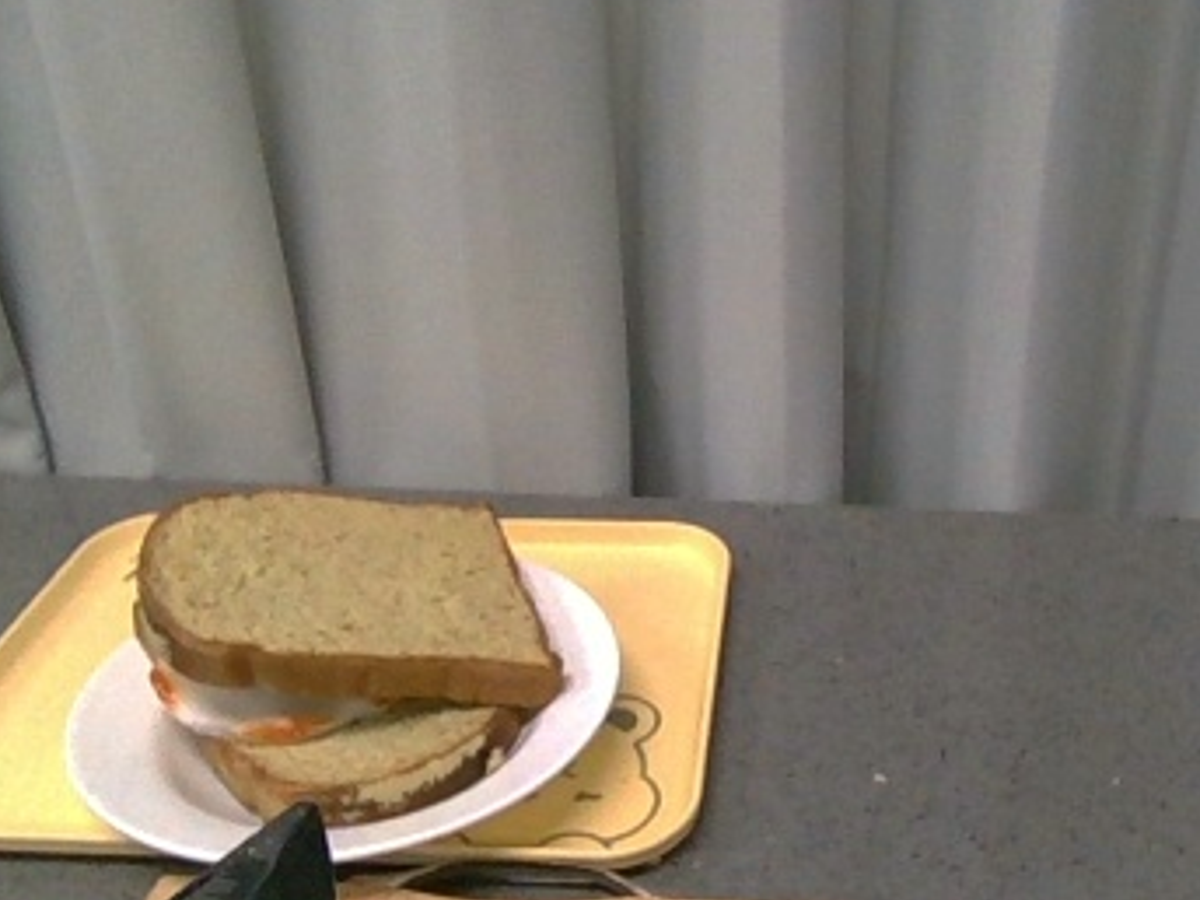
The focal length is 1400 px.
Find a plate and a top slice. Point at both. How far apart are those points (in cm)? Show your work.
Plate: at (141, 772), depth ≈ 49.6 cm
Top slice: at (295, 590), depth ≈ 49.7 cm
Gap in the image plane ≈ 8.5 cm
Depth gap = 49.7 - 49.6 = 0.1 cm
Distance = sqrt(gap in the image plane^2 + depth gap^2) = sqrt(8.5^2 + 0.1^2) = 8.5 cm
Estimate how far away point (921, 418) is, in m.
0.730
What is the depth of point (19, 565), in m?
0.674
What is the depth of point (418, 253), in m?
0.667
